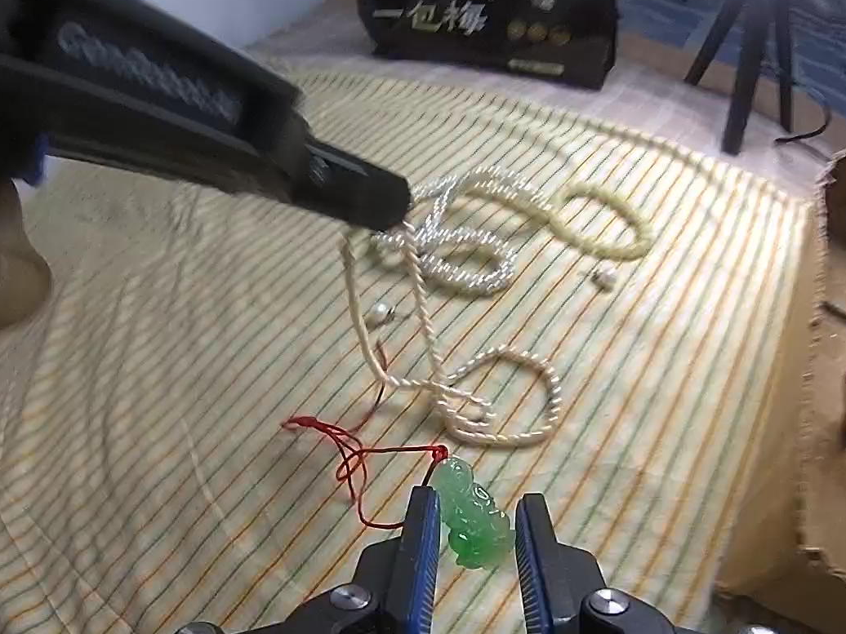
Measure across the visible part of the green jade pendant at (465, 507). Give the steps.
Actual span ≈ 3.2 cm
Edges: (442, 462), (494, 563)
Span in pixels = sqrt((494 - 442)^2 + (563 - 462)^2) = 114 px
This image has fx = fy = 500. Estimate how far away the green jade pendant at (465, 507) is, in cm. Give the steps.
Depth = focal length * actual span / span in pixels = 500 * 3.2 / 114 = 14.0 cm
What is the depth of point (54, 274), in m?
0.259
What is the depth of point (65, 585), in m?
0.153
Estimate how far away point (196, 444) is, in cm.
19.3
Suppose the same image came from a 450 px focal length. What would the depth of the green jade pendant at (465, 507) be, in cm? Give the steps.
Depth = focal length * actual span / span in pixels = 450 * 3.2 / 114 = 12.6 cm
